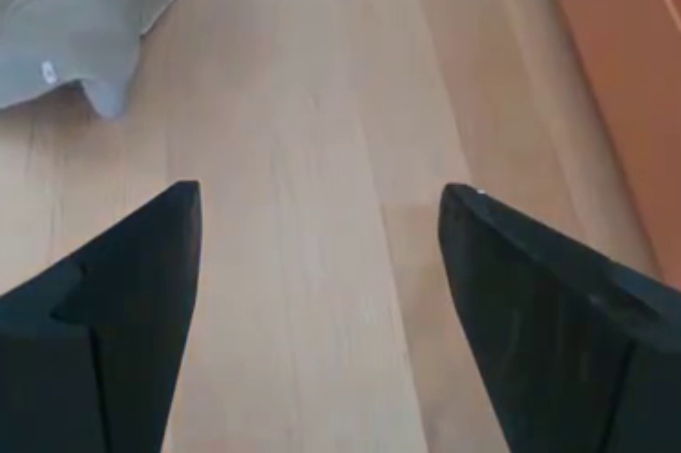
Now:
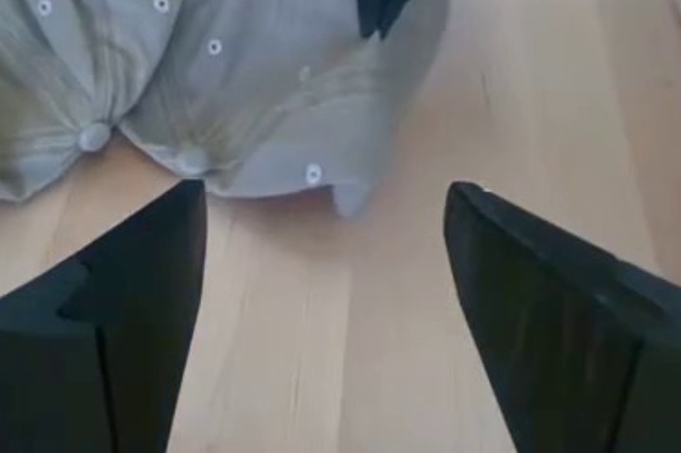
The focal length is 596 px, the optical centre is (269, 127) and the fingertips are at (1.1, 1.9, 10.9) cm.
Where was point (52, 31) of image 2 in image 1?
out of view
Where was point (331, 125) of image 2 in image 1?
[63, 16]
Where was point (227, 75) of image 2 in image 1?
out of view
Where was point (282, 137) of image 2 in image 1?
[14, 37]
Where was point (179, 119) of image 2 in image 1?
out of view
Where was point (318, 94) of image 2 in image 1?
out of view
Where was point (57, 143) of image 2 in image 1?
out of view
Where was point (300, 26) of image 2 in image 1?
out of view
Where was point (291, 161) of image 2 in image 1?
[28, 62]
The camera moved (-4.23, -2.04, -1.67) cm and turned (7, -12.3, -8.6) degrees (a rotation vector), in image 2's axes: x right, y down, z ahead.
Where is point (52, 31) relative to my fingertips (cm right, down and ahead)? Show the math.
In image 1: out of view, so can't triangulate
Depth by eye ≈ 30.2 cm
Right of the camera = (x − centre x) × depth / focal length = (52 − 269) × 30.2 / 596 = -11.0 cm
Down from the camera = (y − centre y) × depth / focal length = (31 − 127) × 30.2 / 596 = -4.9 cm
Offset = (right, down, depth) − fingertips = (-11.0, -4.9, 30.2) − (1.1, 1.9, 10.9) = (-12.1, -6.8, 19.3) cm
Between the fingers? no
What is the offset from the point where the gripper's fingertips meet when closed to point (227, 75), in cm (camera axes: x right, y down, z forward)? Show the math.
In image 1: out of view, so can't triangulate
Depth by eye ≈ 30.5 cm
Right of the camera = (x − centre x) × depth / focal length = (227 − 269) × 30.5 / 596 = -2.1 cm
Down from the camera = (y − centre y) × depth / focal length = (75 − 127) × 30.5 / 596 = -2.7 cm
Offset = (right, down, depth) − fingertips = (-2.1, -2.7, 30.5) − (1.1, 1.9, 10.9) = (-3.2, -4.6, 19.6) cm
Between the fingers? no
